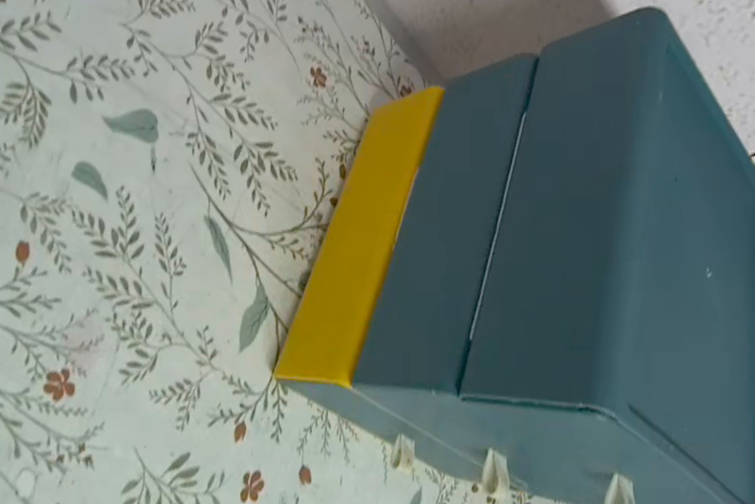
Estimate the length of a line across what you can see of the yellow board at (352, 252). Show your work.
True span ≈ 19.3 cm
Edge pixels: (311, 381), (402, 99)
Span in the image = sqrt((402 - 311)^2 + (381 - 99)^2) = 296 px
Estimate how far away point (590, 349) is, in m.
0.259
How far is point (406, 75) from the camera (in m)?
0.517
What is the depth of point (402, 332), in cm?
33.5
